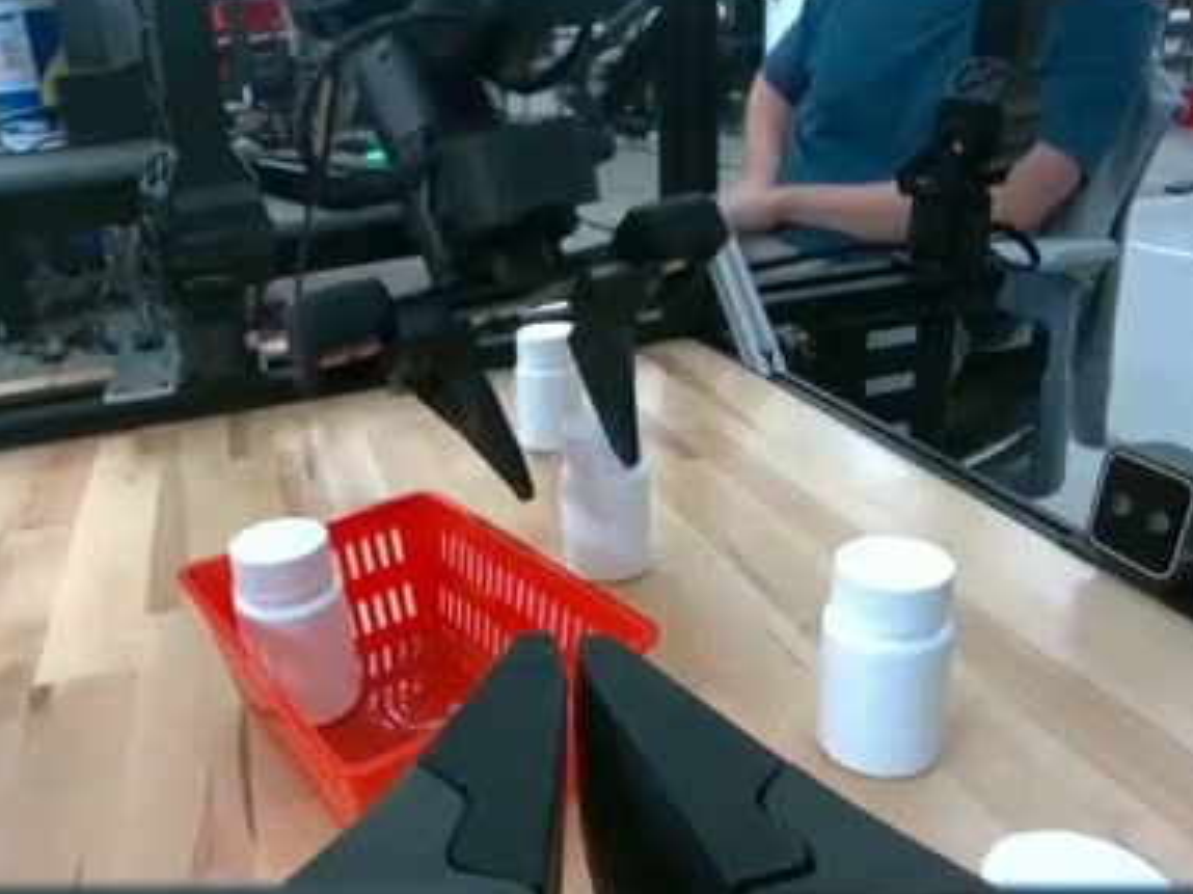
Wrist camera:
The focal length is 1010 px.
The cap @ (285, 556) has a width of 0.035 m.
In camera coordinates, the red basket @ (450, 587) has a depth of 0.415 m.
